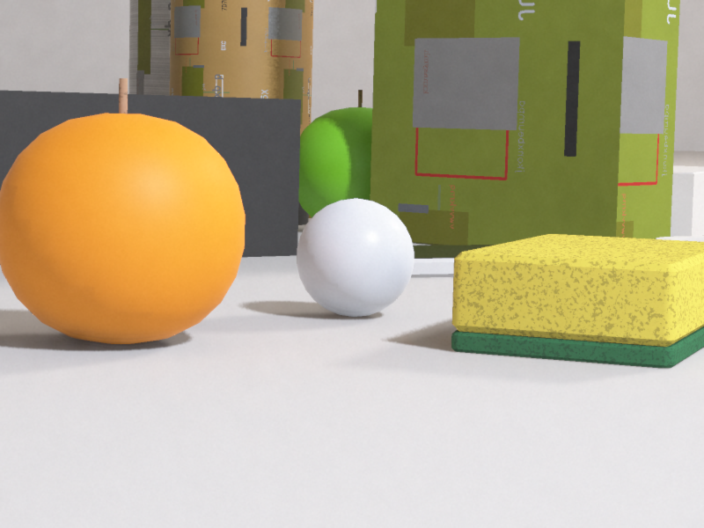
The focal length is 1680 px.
Question: Any idea how far the ball at pixel column 355, row 257 is from the sponge at pixel column 582, row 300?
Answer: The distance is about 10.0 cm.

Question: Find the distance between the ball at pixel column 355, row 257 and the camera.
Answer: About 54.9 cm from the camera.

Question: Out of pixel column 557, row 80 and the sponge at pixel column 582, row 300, which one is the farther away?
Answer: Farther: pixel column 557, row 80

